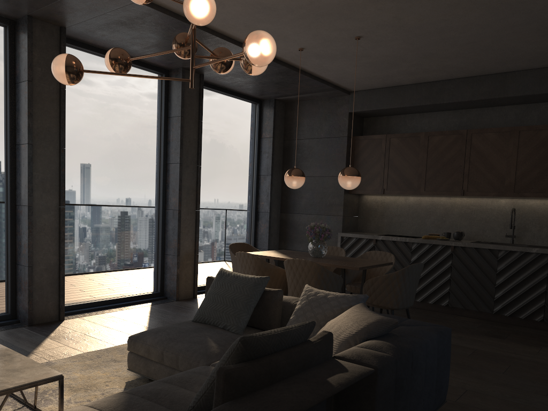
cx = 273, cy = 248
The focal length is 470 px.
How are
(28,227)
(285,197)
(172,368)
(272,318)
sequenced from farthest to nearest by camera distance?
(285,197) → (28,227) → (272,318) → (172,368)

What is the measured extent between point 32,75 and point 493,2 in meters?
4.21

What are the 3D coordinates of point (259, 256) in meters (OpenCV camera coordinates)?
(-0.16, 0.08, 5.19)

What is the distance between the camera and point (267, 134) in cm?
760

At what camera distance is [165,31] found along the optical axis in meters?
4.74

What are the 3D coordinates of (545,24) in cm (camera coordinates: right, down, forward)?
(246, -203, 428)

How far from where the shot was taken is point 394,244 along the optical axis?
6.61 metres

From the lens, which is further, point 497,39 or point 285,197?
point 285,197

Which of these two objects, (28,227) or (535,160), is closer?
(28,227)

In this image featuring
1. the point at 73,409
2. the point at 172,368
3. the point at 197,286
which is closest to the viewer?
the point at 73,409

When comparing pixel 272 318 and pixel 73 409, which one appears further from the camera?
pixel 272 318

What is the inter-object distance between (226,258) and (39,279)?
3.05m

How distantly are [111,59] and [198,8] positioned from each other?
1036 mm

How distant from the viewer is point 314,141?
24.5 feet

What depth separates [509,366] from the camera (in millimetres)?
4141

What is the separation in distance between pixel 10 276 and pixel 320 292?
3.34 m

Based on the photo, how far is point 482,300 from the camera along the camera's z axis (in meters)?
5.93

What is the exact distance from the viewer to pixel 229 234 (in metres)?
7.39

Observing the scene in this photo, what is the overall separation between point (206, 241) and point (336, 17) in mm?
3689

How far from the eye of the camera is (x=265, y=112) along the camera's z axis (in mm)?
7605

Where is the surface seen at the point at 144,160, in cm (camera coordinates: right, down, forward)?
(-164, -113, 601)

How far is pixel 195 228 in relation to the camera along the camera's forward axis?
644 cm

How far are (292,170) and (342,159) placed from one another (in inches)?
83.7
